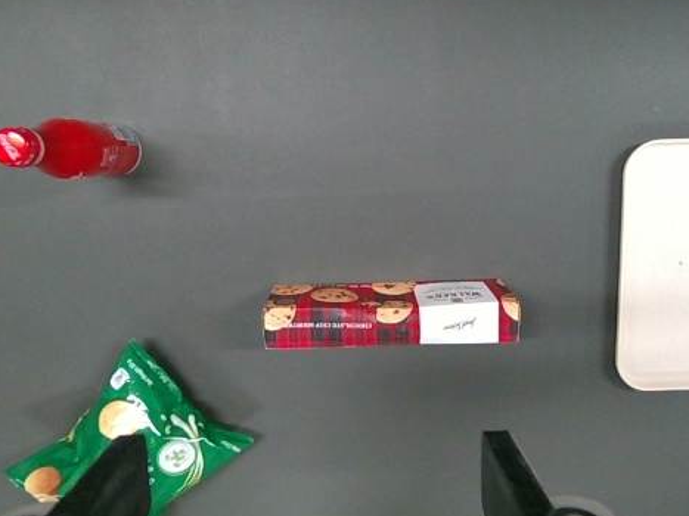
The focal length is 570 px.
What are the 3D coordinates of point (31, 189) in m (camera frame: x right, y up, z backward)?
(-0.325, 0.071, -0.595)

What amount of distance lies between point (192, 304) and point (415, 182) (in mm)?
272

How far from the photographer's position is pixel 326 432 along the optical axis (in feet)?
2.11

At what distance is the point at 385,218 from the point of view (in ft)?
1.98

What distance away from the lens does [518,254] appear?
60.7 cm

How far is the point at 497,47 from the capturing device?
570mm

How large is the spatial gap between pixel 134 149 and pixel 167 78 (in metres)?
0.08

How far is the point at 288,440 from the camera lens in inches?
25.42

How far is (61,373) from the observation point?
2.071ft

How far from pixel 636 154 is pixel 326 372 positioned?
0.40 m

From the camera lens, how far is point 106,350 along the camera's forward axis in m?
0.63

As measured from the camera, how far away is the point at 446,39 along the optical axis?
0.57 m

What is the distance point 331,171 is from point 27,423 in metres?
0.44

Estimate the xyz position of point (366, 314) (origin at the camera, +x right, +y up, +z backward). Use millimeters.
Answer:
(21, -52, -525)

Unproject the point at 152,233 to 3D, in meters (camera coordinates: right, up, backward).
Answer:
(-0.202, 0.026, -0.607)

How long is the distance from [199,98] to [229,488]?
1.420 ft

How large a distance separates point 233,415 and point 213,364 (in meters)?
0.06

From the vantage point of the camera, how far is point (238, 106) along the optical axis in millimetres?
583
